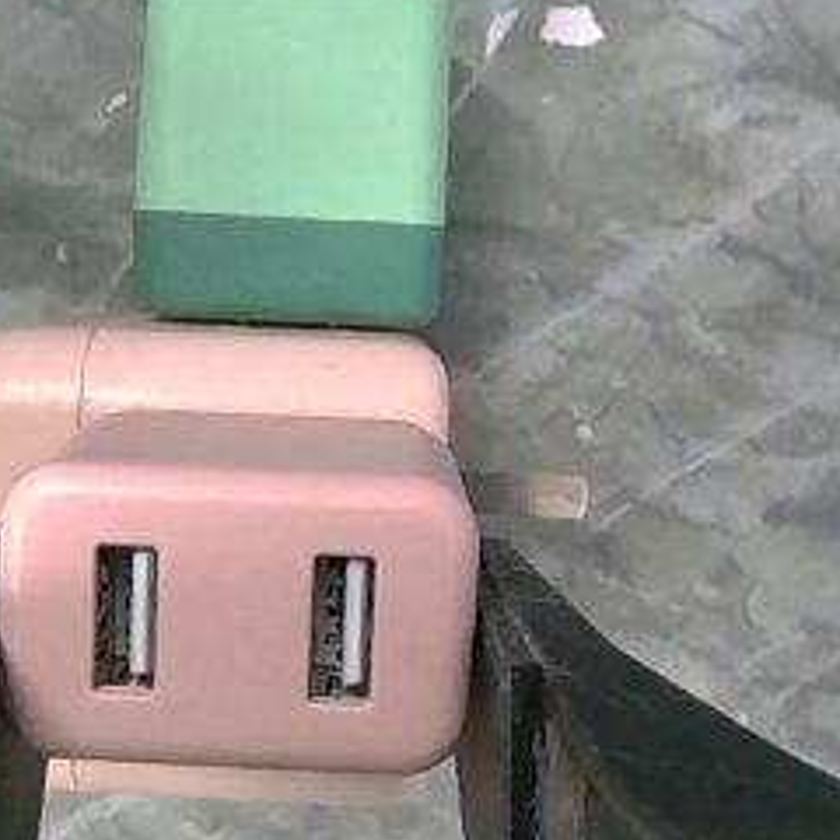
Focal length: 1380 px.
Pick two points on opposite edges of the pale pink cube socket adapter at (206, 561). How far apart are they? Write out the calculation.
True span ≈ 3.9 cm
Edges: (1, 561), (474, 561)
Span in pixels = 474 - 1 = 473 px
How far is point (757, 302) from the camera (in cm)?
20.0
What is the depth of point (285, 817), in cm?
22.7
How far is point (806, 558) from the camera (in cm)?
20.1
